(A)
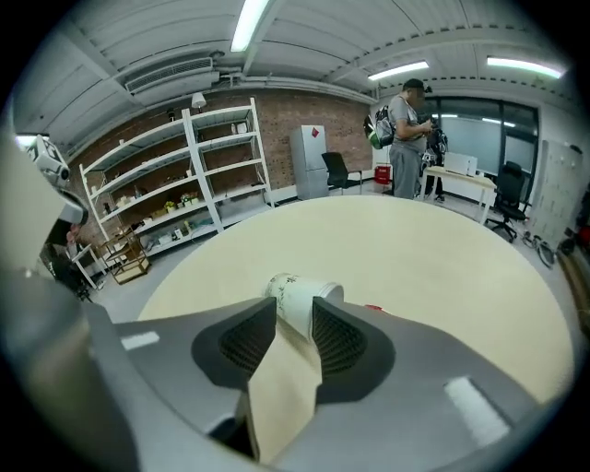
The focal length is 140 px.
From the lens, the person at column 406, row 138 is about 0.94 m away.
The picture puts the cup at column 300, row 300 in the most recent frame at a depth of 0.14 m.
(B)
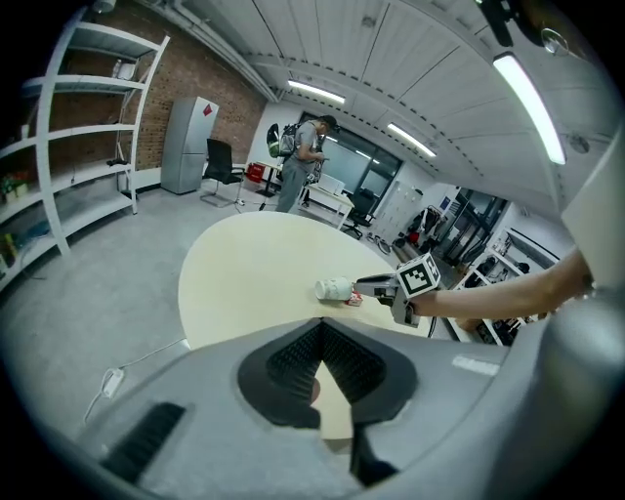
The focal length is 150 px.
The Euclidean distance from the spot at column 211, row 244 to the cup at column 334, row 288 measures 0.39 m.
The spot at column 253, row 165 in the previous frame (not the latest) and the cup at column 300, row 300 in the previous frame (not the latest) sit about 2.93 m from each other.
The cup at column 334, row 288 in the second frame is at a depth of 0.41 m.
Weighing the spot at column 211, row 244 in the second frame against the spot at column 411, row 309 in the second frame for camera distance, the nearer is the spot at column 411, row 309 in the second frame.
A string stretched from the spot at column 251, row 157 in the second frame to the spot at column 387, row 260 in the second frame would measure 5.00 m.
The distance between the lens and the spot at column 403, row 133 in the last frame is 2.22 m.
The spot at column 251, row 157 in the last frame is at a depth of 4.10 m.
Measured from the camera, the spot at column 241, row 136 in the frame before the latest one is 1.76 m away.
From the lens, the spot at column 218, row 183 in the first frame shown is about 2.39 m away.
